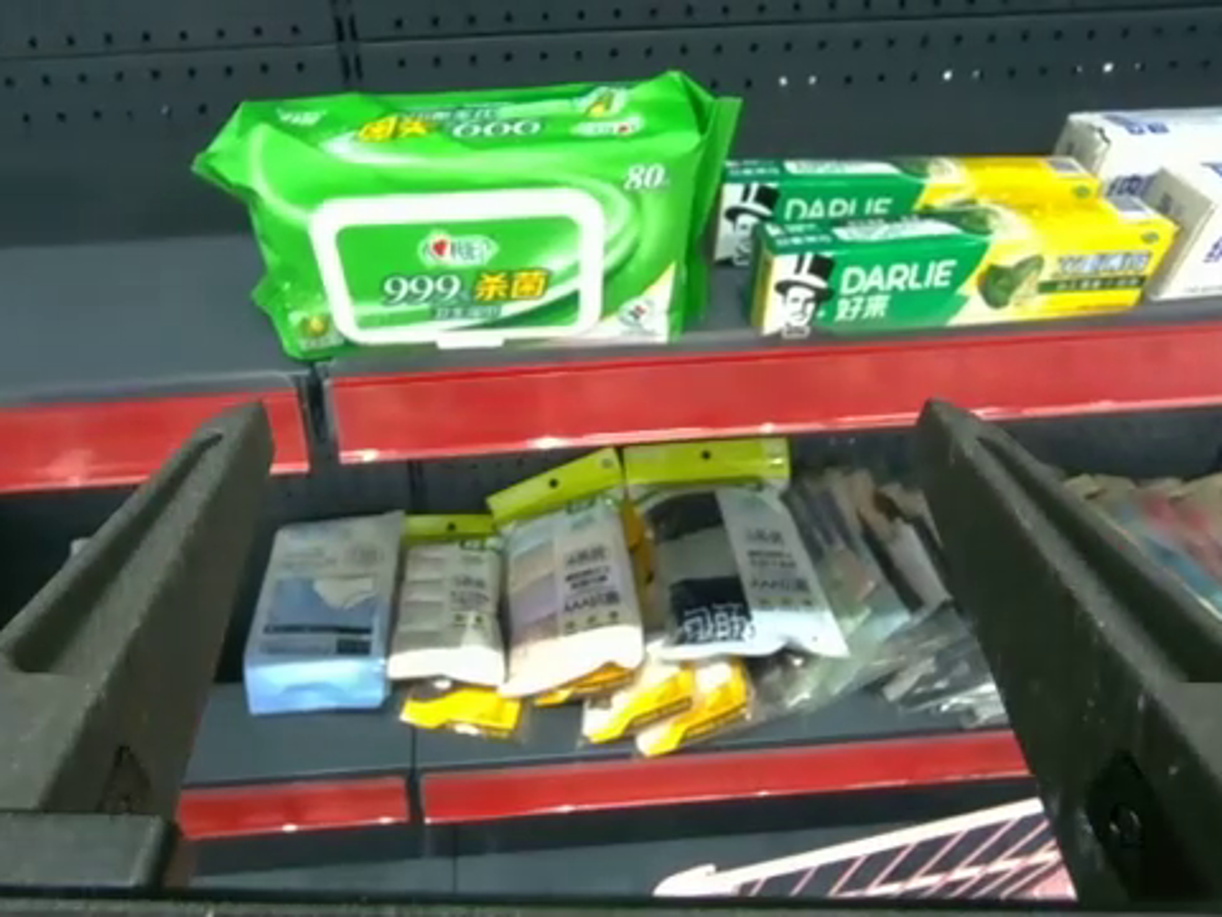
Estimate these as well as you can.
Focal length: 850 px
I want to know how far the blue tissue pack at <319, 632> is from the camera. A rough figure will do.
It's 73 centimetres away.
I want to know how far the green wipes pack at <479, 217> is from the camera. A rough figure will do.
It's 32 centimetres away.
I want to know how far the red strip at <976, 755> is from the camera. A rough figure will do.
It's 77 centimetres away.
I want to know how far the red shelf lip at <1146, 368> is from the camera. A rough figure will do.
It's 42 centimetres away.
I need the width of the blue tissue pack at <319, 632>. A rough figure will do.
The blue tissue pack at <319, 632>: about 12 centimetres.
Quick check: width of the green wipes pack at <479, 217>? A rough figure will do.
Best guess: 11 centimetres.
